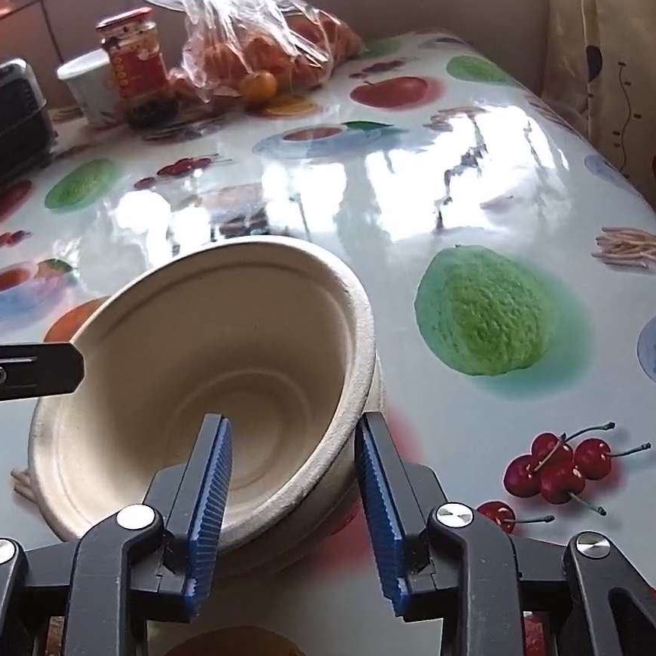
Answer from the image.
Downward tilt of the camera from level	48 deg
